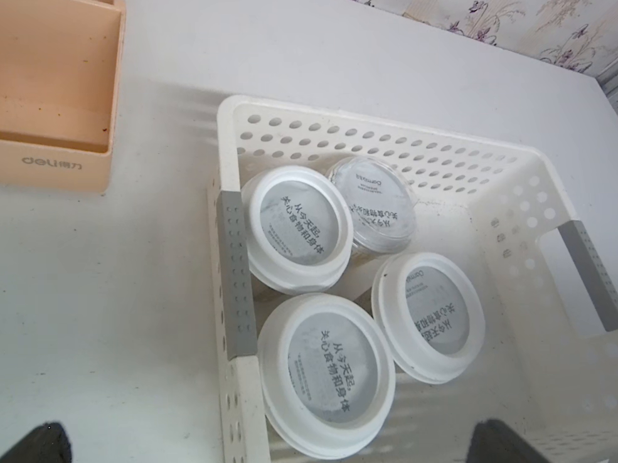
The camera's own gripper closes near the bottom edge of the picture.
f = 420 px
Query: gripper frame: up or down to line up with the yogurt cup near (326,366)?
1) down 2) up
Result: 1
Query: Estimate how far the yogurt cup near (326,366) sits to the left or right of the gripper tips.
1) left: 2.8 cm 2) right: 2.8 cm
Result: 2
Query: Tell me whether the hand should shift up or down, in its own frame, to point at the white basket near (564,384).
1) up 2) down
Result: 2
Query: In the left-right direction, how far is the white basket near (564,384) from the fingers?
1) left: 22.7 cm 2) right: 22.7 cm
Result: 2
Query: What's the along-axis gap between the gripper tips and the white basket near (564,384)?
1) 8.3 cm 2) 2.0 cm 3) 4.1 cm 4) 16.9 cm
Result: 4
